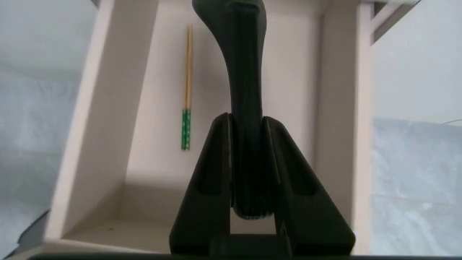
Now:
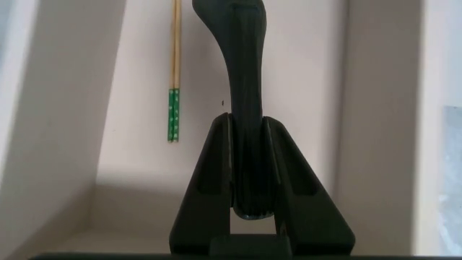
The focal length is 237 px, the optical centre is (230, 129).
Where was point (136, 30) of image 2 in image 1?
[157, 64]
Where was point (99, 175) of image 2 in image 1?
[127, 175]
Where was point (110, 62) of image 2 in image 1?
[138, 89]
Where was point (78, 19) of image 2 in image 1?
[120, 60]
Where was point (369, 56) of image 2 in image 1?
[333, 84]
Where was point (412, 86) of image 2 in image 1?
[355, 107]
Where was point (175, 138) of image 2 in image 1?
[186, 147]
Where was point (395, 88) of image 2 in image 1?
[347, 108]
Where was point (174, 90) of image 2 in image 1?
[186, 110]
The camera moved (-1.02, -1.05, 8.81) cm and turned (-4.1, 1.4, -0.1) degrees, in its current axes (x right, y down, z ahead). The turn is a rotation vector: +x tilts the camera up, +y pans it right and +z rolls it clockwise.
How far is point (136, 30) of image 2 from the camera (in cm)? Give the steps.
In image 1: (157, 64)
Lens distortion: small
Without the rotation = (157, 64) rotated by (4.1, -1.4, 0.1) degrees = (149, 45)
Disparity in y = 45 - 30 = 15 px
Pixels from centre = 45 - 129 = -84 px
Depth = (focal length * move down - pixels from centre * move ahead) / disparity = (237 * (-1.05) - (-84) * 8.81) / 15 = (-248.85 - (-740.04)) / 15 = 491.19 / 15 = 32.7 cm
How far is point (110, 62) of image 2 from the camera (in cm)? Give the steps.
In image 1: (138, 89)
Lens distortion: small
Without the rotation = (138, 89) rotated by (4.1, -1.4, 0.1) degrees = (130, 71)
Disparity in x = 130 - 110 = 20 px
Pixels from centre = 130 - 230 = -100 px
Depth = (focal length * move right - pixels from centre * move ahead) / disparity = (237 * (-1.02) - (-100) * 8.81) / 20 = (-241.74 - (-881)) / 20 = 639.26 / 20 = 32.0 cm
